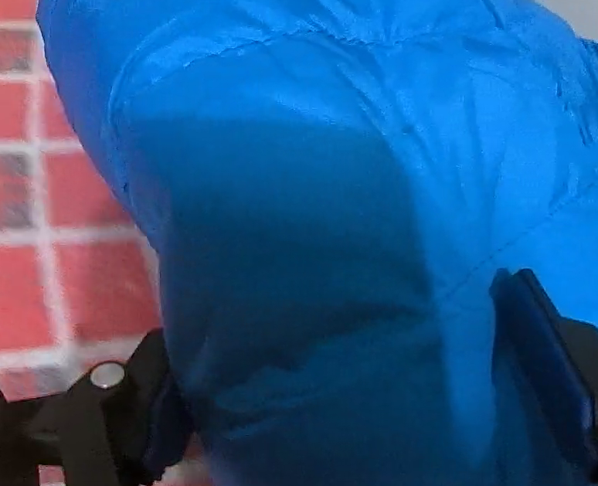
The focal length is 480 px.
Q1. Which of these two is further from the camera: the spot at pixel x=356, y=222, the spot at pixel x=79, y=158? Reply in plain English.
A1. Of the spot at pixel x=356, y=222 and the spot at pixel x=79, y=158, the one sitting further away is the spot at pixel x=79, y=158.

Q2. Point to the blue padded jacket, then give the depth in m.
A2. x=369, y=150, 0.105 m

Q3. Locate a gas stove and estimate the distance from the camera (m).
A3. The camera can't see the gas stove from here.

